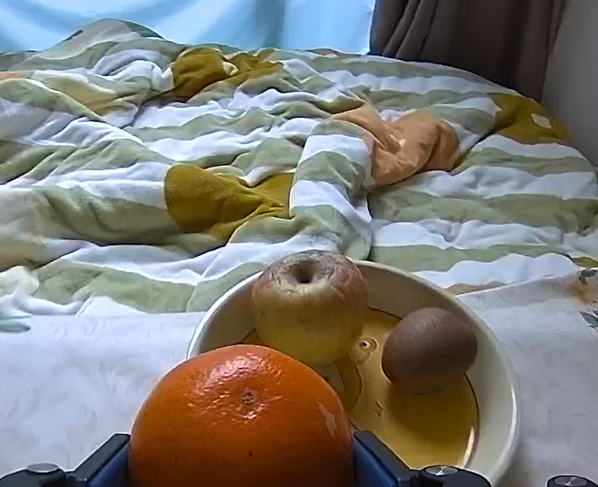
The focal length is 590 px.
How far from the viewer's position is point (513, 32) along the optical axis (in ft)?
4.58

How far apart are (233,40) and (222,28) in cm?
4.4

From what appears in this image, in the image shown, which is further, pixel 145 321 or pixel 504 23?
pixel 504 23

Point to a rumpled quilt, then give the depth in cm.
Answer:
(85,154), 82.8 cm

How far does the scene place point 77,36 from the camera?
1.20 meters

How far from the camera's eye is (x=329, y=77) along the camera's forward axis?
1.18 m

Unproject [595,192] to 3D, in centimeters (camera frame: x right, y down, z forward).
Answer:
(50.9, -9.8, 92.3)

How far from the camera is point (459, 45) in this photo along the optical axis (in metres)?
1.43

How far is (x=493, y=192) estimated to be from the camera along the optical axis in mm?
921

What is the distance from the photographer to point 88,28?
121.2cm

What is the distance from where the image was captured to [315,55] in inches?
50.27

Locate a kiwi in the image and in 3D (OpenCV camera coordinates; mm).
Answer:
(430, 349), at (79, 61, 340)

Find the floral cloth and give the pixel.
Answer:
[54,385]

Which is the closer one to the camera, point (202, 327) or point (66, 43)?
point (202, 327)

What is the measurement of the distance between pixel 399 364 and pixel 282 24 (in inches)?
52.49

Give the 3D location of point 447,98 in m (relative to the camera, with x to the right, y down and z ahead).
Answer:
(0.305, -0.299, 1.160)

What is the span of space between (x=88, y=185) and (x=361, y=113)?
1.527 feet

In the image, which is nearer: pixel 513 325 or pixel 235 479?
pixel 235 479

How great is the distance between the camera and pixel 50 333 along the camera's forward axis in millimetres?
373

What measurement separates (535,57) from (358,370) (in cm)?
128.0

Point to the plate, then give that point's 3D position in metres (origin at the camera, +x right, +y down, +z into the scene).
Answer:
(493,431), at (0.117, 0.108, 0.324)

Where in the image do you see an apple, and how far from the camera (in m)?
[306, 305], 0.331 m
